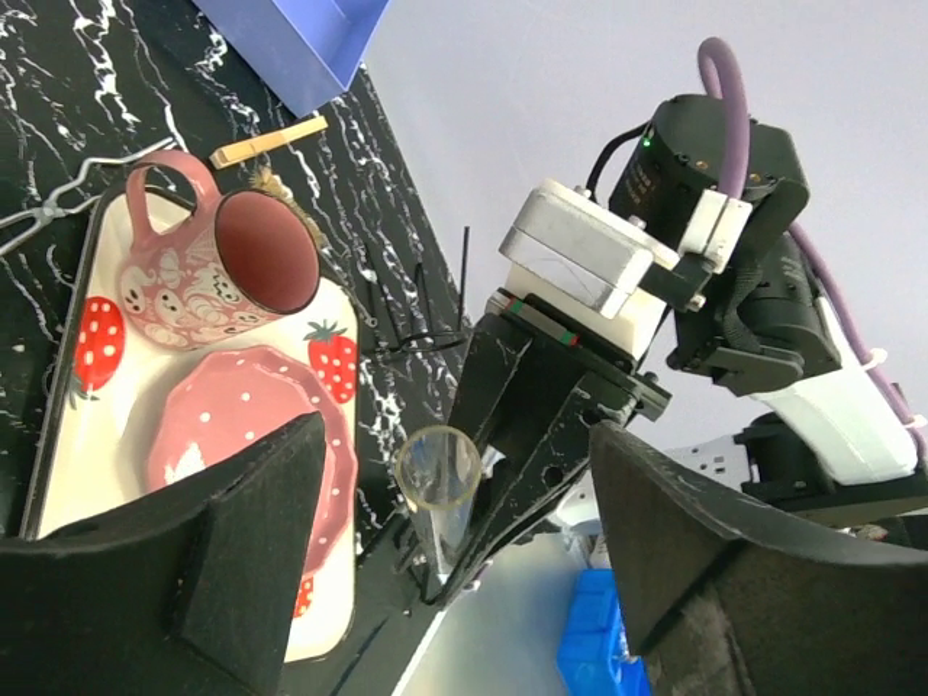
How distant is the pink mug from the gripper fingertips?
A. 10.7 inches
B. 5.8 inches
C. 19.9 inches
D. 3.1 inches
A
Is it a move to the right to line the TCP up with the metal scissors at [50, 210]?
A. No
B. Yes
A
Figure out whether the strawberry tray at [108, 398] lies left or right of the hand.
A. left
B. right
A
What's the depth of the metal scissors at [50, 210] in this frame?
A. 14.6 inches
B. 6.7 inches
C. 3.1 inches
D. 1.4 inches
A
